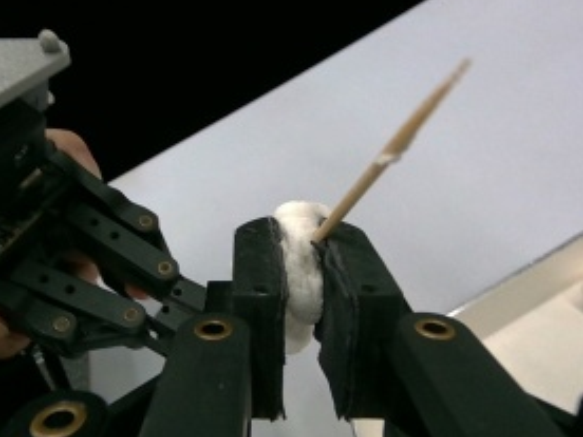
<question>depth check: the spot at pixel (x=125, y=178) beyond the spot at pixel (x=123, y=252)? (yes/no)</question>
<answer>yes</answer>
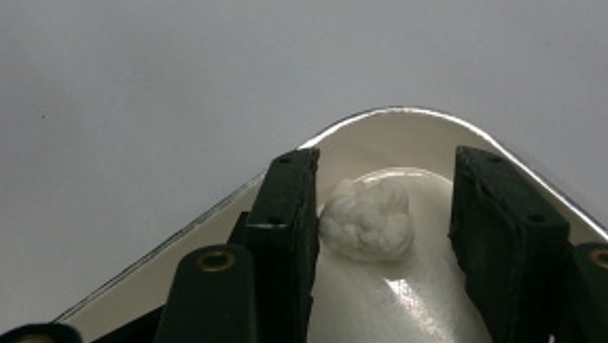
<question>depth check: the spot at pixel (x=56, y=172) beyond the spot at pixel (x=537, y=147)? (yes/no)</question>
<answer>yes</answer>
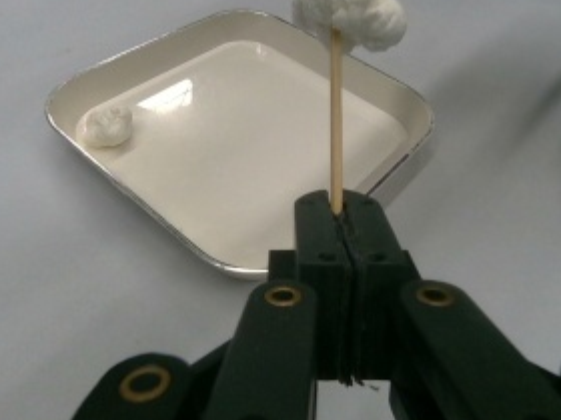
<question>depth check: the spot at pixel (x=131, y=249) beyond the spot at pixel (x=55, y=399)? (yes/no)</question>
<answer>yes</answer>
